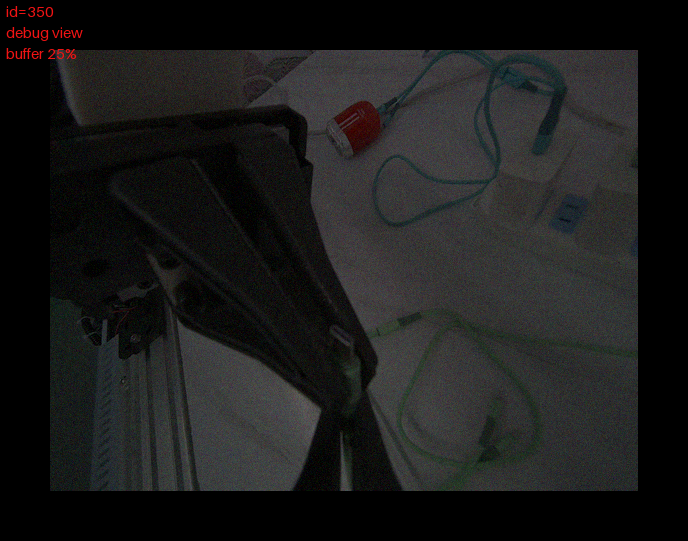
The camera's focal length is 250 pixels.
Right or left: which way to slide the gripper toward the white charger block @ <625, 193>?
right

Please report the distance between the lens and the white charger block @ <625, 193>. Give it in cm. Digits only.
13.9

